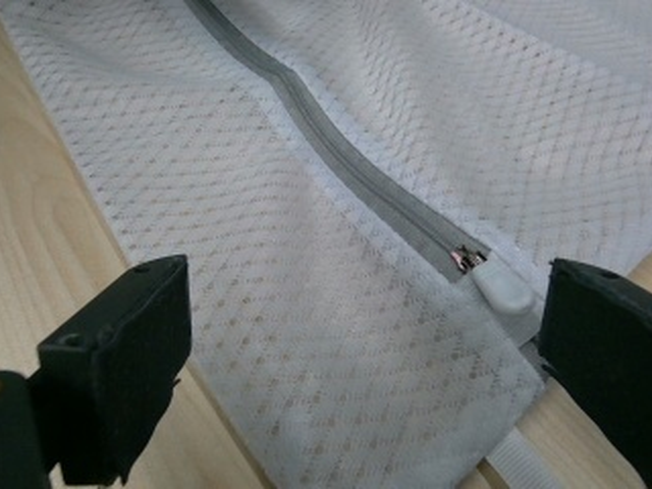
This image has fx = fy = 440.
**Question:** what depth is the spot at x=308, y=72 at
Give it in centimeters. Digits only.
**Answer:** 19

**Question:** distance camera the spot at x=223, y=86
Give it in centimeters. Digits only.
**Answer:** 19

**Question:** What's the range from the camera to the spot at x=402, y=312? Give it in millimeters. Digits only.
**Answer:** 135

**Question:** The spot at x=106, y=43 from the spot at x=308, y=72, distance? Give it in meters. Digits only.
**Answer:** 0.09

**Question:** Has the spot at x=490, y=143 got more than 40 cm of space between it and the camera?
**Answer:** No.

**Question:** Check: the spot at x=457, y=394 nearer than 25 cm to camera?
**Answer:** Yes.

